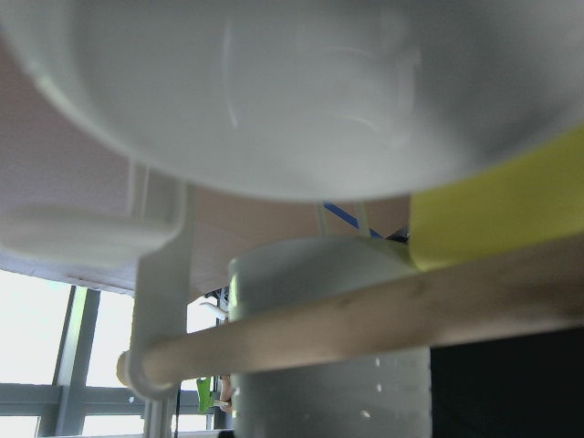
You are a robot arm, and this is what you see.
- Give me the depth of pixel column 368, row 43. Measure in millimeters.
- 88 mm.
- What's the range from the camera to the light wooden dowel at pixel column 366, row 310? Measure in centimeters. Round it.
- The depth is 8 cm.
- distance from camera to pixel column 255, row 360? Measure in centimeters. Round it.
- Roughly 10 cm.
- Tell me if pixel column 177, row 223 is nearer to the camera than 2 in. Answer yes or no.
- No
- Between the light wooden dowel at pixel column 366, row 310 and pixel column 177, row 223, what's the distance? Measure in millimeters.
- Roughly 40 mm in a straight line.
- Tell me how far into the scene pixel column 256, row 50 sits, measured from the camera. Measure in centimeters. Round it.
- Roughly 7 cm from the viewpoint.
